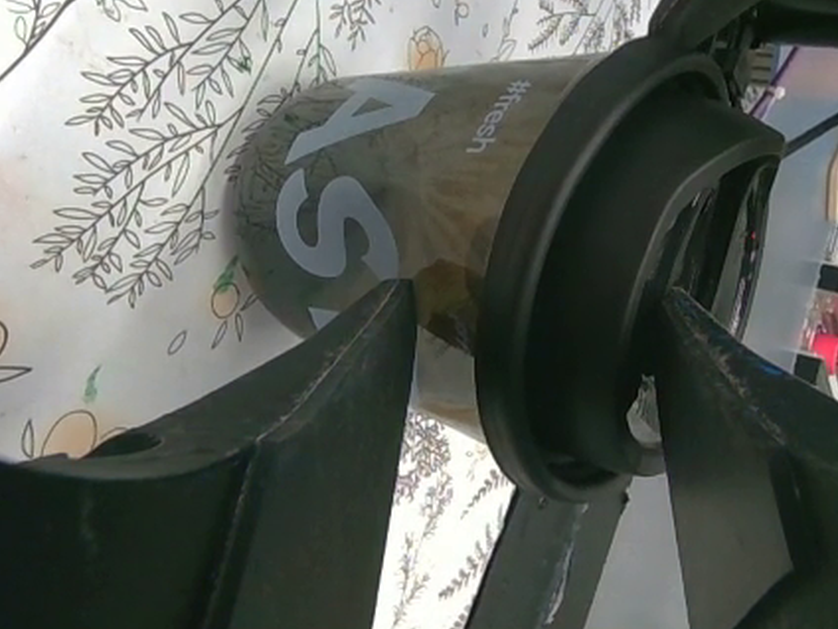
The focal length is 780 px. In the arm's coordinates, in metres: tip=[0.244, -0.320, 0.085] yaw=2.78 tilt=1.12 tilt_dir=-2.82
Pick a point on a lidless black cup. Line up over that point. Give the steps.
Lidless black cup: at (376, 179)
Going straight down, the gripper lands at: (259, 233)
Offset right in the picture ≈ -0.010 m (measured parallel to the ground, though from here the point appears right of the landing spot)
Offset up in the picture ≈ 0.022 m
Picture right, in the arm's axes = (cos(yaw), sin(yaw)) = (cos(2.78), sin(2.78)) = (-0.935, 0.354)
Picture up, in the arm's axes = (-sin(yaw), cos(yaw)) = (-0.354, -0.935)
Move = offset right · picture right + offset up · picture up = -0.010 · (-0.935, 0.354) + 0.022 · (-0.354, -0.935) = (0.002, -0.024) m
Target = tip + move = (0.244, -0.320) + (0.002, -0.024) = (0.246, -0.344) m
Length of the move = √(0.002² + (-0.024)²) = 0.024 m
Already lined up (within 0.02 m)? 0.024 ≥ 0.02, so no
